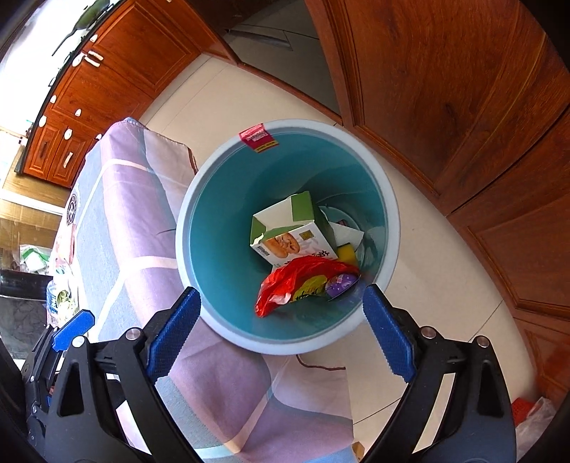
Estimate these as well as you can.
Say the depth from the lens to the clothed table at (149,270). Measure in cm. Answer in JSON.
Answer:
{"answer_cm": 21}
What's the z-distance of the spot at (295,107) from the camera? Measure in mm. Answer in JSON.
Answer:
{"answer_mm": 721}
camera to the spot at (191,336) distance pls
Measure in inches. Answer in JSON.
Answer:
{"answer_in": 7}
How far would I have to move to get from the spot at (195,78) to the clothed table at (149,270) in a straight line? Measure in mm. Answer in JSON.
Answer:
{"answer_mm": 1328}
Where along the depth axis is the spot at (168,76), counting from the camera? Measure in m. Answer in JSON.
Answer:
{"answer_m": 0.96}
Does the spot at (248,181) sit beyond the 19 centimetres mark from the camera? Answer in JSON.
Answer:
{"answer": true}
